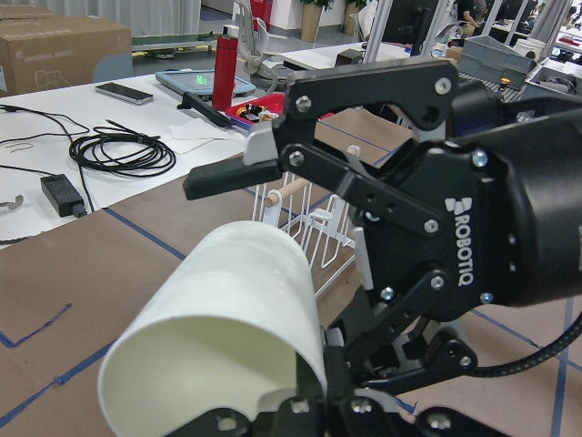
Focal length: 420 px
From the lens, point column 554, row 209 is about 14.2 centimetres away.
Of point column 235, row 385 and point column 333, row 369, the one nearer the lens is point column 333, row 369.
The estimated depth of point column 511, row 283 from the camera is 16.0 centimetres.
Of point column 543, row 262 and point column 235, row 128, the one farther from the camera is point column 235, row 128.
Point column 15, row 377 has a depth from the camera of 43.9 centimetres.
